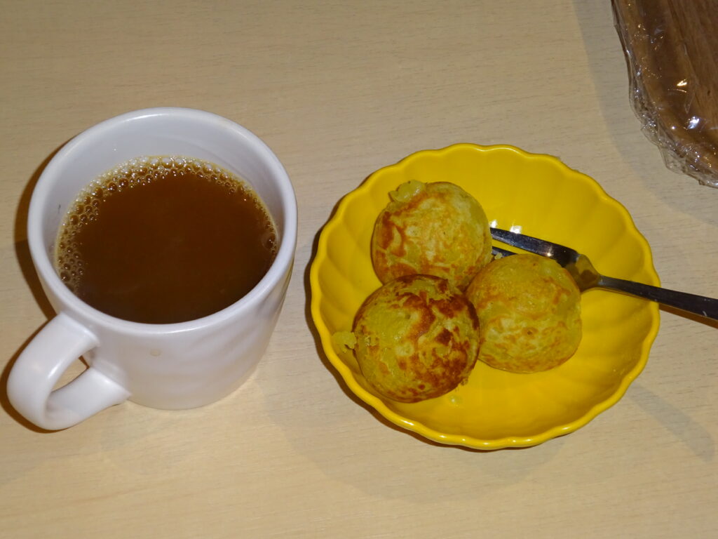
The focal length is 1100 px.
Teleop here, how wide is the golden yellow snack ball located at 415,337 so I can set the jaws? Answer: 1.7 inches
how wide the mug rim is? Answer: 3.4 inches
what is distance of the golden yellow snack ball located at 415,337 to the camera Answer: 15.0 inches
